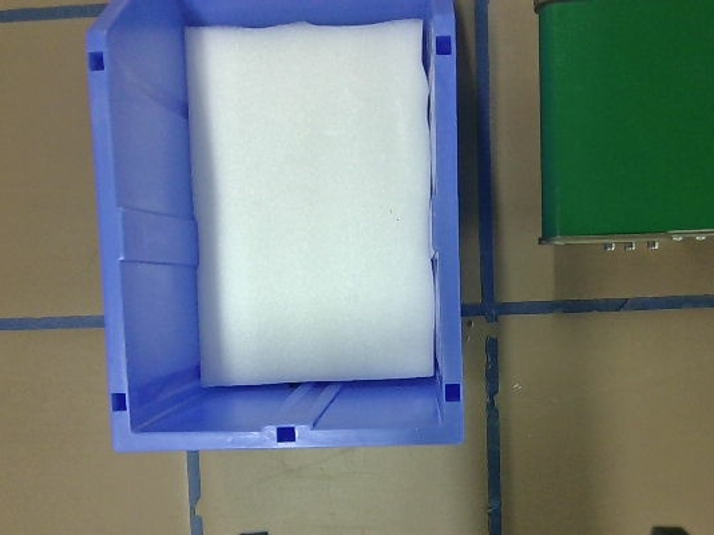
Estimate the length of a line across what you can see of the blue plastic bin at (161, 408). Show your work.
Actual size ≈ 19.9 cm
Opposite edges: (100, 226), (455, 218)
Size in the image = √((455 − 100)² + (226 − 218)²) = 355 px
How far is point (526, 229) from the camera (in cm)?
47.3
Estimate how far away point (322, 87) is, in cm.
44.1
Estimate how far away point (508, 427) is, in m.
0.486
